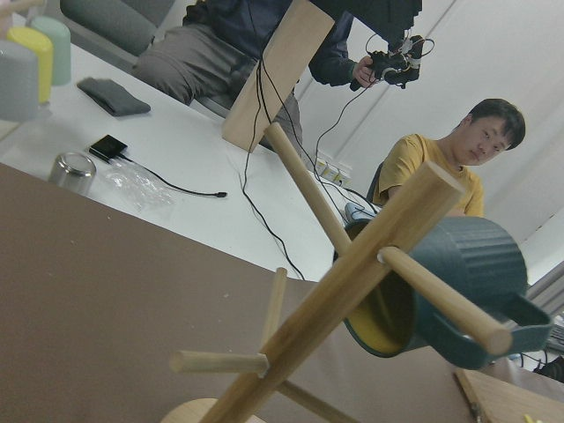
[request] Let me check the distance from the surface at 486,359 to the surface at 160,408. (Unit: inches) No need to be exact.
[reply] About 11 inches, straight-line.
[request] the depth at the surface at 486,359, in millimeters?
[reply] Looks like 153 millimeters.
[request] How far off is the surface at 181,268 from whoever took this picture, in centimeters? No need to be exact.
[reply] The camera is 50 centimeters from the surface at 181,268.
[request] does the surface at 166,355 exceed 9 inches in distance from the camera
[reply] yes
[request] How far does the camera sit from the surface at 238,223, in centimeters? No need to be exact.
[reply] I'd say 81 centimeters.
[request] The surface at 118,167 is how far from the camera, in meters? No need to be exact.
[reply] About 0.72 meters from the camera.
